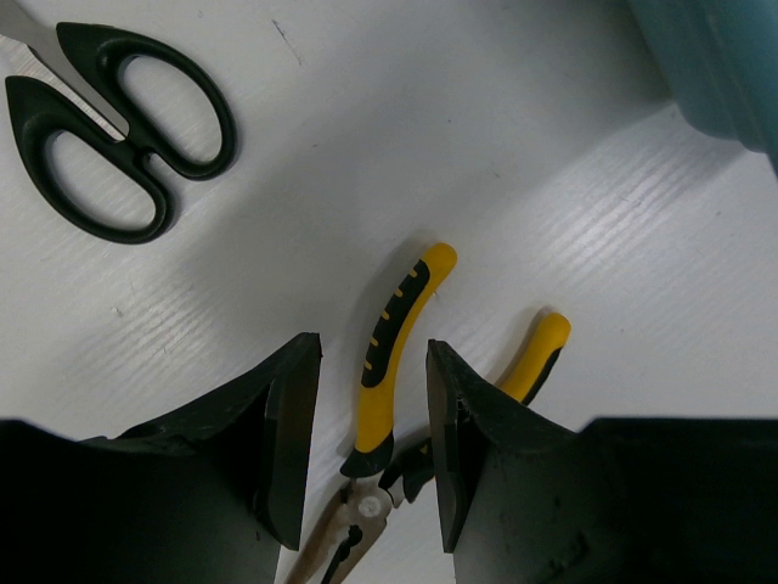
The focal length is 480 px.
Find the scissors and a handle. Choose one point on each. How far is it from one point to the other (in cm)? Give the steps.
Scissors: at (88, 55), depth ≈ 14.4 cm
Handle: at (368, 459), depth ≈ 18.2 cm
Offset across the image ≈ 16.0 cm
Depth offset = 18.2 − 14.4 = 3.8 cm
Distance = √(offset across the image² + depth offset²) = √(16.0² + 3.8²) = 16.4 cm
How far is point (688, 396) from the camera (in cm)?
21.8
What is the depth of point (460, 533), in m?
0.080
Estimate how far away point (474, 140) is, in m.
0.177
